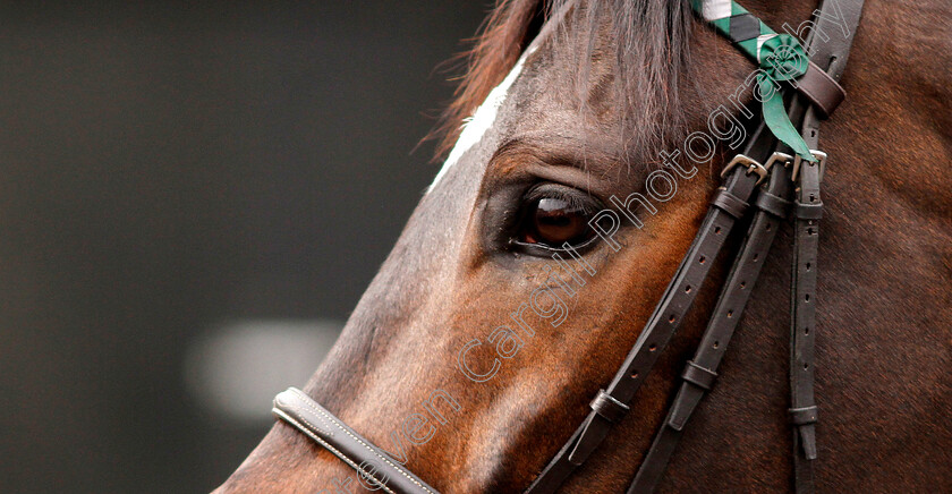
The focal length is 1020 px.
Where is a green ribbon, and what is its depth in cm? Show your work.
Pixel: (778, 70)
Edge pixels: (778, 34), (798, 155)
Size in pixels = √((798 − 778)² + (155 − 34)²) = 123 px
True size ≈ 8.0 cm
Depth = focal length × true size / size in pixels = 1020 × 8.0 / 123 = 66.3 cm
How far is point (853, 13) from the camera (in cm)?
67.5
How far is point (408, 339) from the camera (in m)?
0.699
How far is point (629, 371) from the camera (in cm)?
64.7
